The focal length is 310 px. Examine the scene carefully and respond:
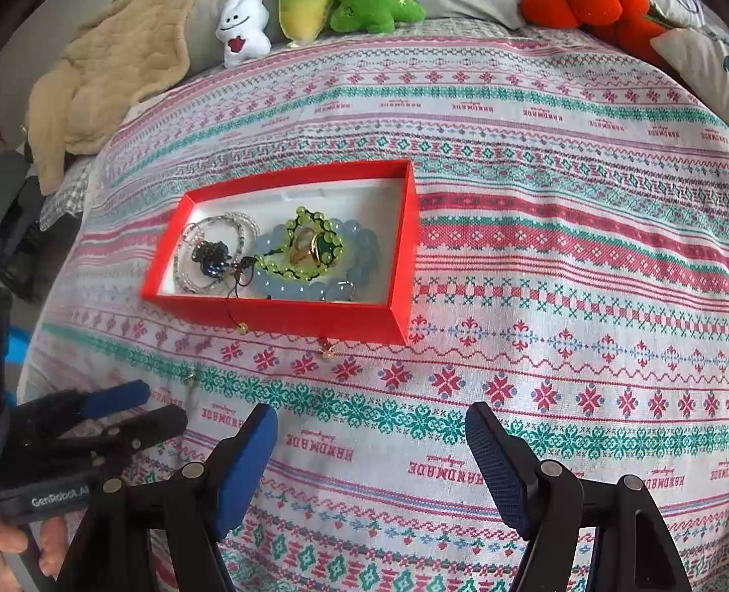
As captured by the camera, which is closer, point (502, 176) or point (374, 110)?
point (502, 176)

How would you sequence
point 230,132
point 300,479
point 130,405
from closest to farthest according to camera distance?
point 300,479 → point 130,405 → point 230,132

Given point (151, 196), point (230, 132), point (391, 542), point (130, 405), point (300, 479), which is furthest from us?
point (230, 132)

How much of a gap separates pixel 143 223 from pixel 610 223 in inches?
18.00

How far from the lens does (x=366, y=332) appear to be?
16.4 cm

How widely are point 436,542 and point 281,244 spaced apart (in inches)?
7.48

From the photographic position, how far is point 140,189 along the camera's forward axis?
0.317 metres

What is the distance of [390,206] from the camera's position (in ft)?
0.561

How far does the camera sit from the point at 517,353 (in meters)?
0.153

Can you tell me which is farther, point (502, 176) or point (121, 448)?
point (502, 176)

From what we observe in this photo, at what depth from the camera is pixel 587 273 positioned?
16.3 centimetres

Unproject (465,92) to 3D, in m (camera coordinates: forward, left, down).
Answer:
(0.258, -0.101, -0.214)

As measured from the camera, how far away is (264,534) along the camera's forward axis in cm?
13.6

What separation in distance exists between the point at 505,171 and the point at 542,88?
0.492ft

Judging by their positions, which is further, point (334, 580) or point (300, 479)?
point (300, 479)

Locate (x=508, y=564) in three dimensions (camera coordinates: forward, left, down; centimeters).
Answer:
(10.4, -7.7, 14.0)

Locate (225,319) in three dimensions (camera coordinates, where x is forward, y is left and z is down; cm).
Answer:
(19.1, 9.2, 1.4)

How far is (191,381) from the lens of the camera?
0.645 ft

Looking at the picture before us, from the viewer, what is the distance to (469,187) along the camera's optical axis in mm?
206

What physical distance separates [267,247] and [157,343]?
5.62 inches

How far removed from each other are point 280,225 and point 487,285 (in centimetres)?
13.0

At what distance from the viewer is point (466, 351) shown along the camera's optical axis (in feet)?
0.536

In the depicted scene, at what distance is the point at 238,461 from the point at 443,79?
36.1 centimetres
